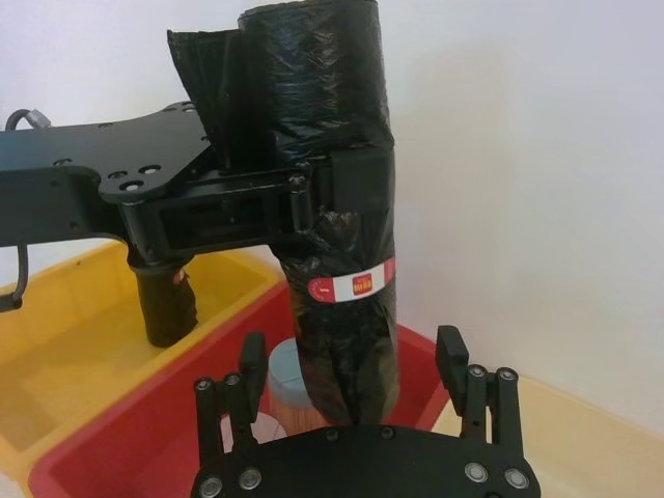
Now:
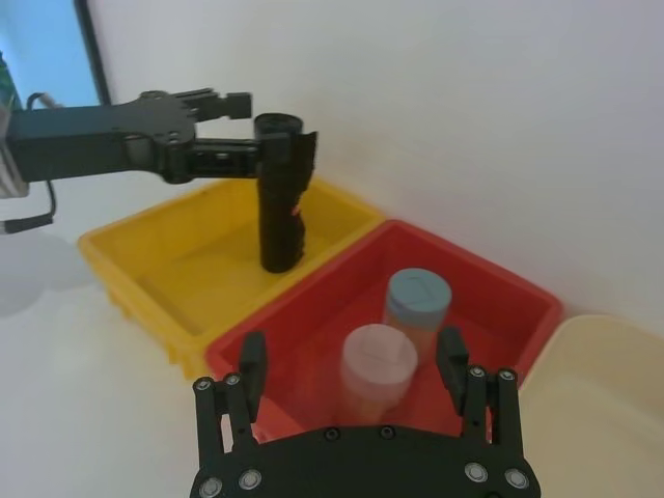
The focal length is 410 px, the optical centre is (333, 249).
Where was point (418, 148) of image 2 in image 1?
hidden
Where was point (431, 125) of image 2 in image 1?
hidden
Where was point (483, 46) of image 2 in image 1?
hidden
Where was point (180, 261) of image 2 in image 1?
[50, 342]
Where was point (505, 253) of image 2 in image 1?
[402, 311]
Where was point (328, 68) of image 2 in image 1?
hidden
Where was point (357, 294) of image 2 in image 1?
hidden
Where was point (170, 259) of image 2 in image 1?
[39, 340]
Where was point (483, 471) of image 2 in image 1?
on the gripper
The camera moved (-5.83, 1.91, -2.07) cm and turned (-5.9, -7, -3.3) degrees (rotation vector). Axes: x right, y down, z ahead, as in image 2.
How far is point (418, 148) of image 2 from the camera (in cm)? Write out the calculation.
Same point in image 1: hidden, so can't triangulate
Depth ≈ 39.1 cm
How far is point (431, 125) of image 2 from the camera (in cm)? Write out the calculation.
Same point in image 1: hidden, so can't triangulate
Depth ≈ 37.3 cm
